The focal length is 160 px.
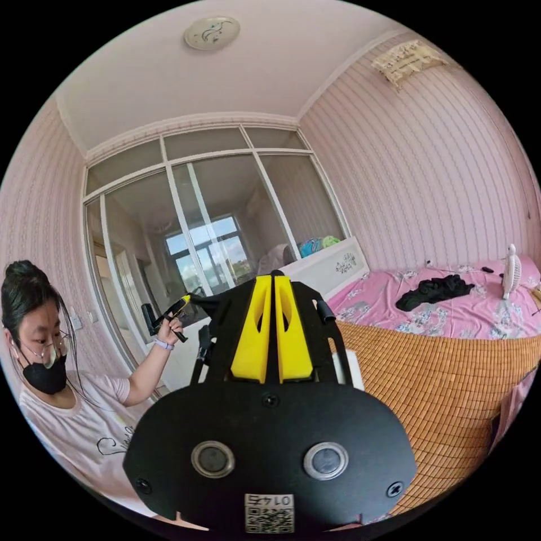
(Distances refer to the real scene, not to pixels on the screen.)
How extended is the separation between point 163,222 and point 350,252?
2.363m

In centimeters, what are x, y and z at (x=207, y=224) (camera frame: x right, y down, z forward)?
(-69.8, -54.8, 158.0)

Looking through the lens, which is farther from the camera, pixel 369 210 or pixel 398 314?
pixel 369 210

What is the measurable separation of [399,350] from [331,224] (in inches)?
76.57

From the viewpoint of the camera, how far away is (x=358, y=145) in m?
1.395

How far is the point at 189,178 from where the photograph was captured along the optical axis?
58.86 inches

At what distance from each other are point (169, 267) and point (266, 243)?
3.650ft

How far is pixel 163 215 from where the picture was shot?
4.693ft

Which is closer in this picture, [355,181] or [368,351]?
[368,351]

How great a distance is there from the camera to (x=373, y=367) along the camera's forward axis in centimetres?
73.6

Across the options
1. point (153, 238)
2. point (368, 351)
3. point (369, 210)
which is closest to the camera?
point (368, 351)

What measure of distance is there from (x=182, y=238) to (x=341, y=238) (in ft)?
6.981

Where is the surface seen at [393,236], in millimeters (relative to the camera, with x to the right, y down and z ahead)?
(1531, -487, 1600)

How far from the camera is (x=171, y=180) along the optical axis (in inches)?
54.63

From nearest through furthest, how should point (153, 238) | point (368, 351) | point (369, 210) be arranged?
1. point (368, 351)
2. point (153, 238)
3. point (369, 210)

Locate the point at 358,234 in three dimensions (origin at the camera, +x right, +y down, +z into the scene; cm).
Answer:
(124.4, -58.6, 201.5)

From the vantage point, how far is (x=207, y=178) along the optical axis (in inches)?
62.12

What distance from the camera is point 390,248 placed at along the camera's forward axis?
5.556 feet

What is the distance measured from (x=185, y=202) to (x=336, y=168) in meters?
2.021

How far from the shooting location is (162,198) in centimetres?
141.7

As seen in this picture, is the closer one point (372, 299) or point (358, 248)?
point (372, 299)

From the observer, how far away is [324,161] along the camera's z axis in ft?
6.293

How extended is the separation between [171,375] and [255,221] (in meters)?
2.014
